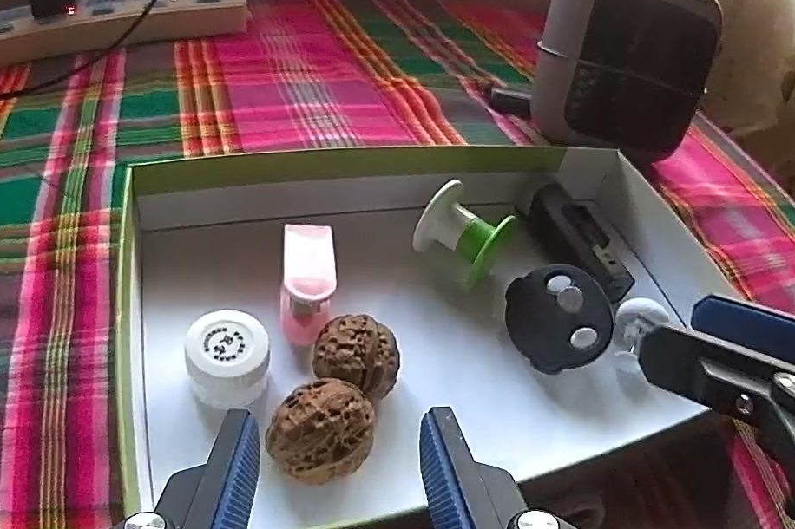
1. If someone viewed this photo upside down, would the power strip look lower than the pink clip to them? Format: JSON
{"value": "yes"}
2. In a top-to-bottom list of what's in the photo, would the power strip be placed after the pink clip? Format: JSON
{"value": "no"}
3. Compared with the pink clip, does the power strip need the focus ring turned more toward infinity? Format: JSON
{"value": "yes"}
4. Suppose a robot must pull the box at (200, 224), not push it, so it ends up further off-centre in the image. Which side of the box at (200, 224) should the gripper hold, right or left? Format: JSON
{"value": "left"}
